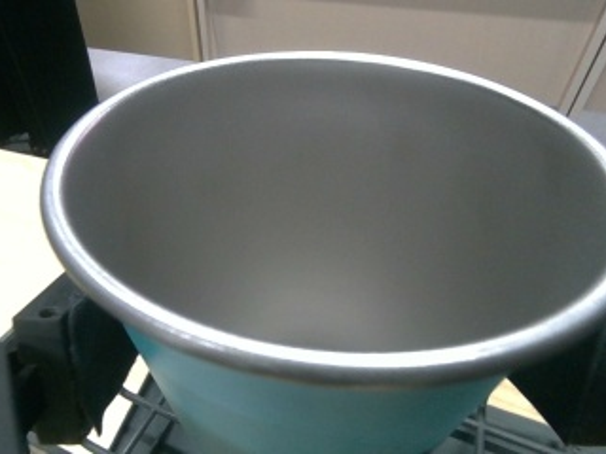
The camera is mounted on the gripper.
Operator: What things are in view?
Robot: A teal metal cup, black gripper fingers, dark wire grid, pale wooden surface, beige panels
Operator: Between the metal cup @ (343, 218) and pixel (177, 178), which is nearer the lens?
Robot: pixel (177, 178)
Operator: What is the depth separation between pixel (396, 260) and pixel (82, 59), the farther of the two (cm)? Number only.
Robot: 93.8
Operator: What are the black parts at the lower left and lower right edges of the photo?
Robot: Gripper fingers
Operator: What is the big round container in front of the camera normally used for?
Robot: It is normally used for holding things, such as liquids or food.
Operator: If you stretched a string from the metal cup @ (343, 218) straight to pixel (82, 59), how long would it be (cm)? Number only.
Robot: 119.7
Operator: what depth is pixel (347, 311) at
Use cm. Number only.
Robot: 12.9
